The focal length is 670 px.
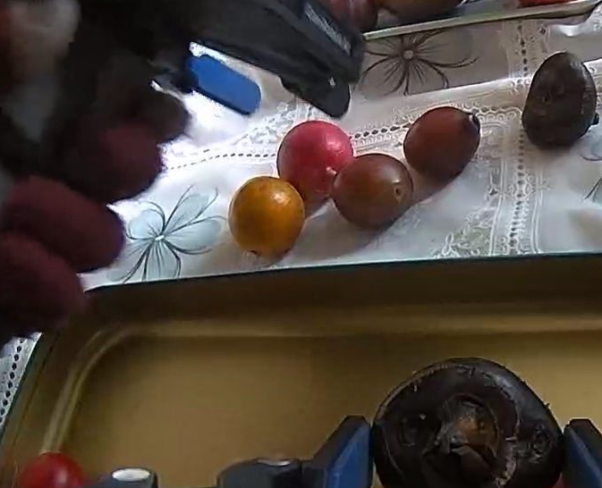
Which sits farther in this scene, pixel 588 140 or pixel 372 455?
pixel 588 140

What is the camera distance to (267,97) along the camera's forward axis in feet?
1.38

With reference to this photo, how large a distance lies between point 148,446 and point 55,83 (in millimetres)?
172

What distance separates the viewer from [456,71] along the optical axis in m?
0.37

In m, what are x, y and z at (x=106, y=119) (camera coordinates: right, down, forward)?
(-0.059, -0.037, 0.191)

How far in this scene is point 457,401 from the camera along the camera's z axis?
0.402 ft

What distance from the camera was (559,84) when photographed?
28.4 centimetres

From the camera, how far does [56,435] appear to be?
31.0 cm

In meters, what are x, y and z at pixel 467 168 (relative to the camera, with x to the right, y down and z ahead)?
(0.078, -0.036, 0.310)

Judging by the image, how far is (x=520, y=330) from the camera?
0.23 metres

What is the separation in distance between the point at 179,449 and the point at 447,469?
185 millimetres

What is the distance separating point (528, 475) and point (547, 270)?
117 mm

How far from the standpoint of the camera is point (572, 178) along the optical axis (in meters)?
0.27

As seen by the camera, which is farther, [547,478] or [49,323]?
[49,323]

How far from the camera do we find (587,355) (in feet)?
0.71

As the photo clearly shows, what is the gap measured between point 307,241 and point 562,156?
128 mm

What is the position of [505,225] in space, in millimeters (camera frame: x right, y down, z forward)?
(83, -8, 262)

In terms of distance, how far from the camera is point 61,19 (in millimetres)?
161

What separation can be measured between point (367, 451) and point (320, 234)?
21.0cm

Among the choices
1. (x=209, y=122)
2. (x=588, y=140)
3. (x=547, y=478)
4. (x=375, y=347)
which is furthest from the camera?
(x=209, y=122)

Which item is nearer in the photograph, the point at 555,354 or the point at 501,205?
the point at 555,354

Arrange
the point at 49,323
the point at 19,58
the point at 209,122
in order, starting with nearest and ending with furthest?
the point at 19,58
the point at 49,323
the point at 209,122

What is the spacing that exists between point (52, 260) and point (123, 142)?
4.0 centimetres
